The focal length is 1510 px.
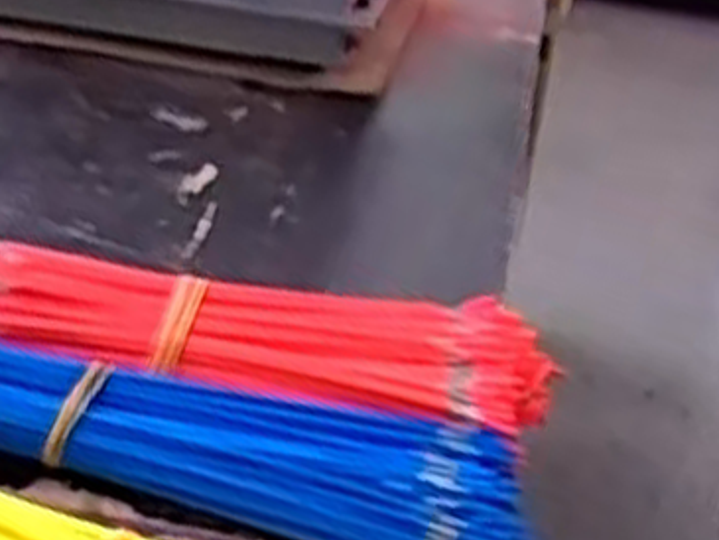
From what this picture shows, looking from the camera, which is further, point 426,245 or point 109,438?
point 426,245

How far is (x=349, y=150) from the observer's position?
848 mm

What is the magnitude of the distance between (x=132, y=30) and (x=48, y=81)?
0.070m

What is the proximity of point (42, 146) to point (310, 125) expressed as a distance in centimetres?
15.7

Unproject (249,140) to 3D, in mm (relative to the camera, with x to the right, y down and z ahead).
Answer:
(-61, -71, 835)

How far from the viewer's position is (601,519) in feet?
4.589

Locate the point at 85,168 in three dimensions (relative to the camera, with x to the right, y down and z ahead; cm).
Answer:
(-13.9, -5.2, 77.4)

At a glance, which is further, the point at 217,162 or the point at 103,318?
the point at 217,162

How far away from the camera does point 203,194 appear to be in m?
0.771

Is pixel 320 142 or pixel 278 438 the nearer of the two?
pixel 278 438

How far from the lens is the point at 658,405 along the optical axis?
1605 mm

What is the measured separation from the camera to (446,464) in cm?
54.9

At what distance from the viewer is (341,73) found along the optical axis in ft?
3.009

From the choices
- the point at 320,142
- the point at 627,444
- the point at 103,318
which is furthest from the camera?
the point at 627,444

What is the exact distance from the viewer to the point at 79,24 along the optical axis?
3.022 feet

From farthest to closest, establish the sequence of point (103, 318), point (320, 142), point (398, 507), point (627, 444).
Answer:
point (627, 444)
point (320, 142)
point (103, 318)
point (398, 507)

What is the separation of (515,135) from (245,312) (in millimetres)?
336

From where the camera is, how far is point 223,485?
53.4 cm

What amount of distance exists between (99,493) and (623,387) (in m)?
1.159

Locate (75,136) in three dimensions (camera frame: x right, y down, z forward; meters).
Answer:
(-0.150, -0.071, 0.805)

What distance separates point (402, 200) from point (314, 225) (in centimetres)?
6.6

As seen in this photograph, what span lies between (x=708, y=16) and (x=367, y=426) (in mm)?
2179

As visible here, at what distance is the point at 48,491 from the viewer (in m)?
0.544
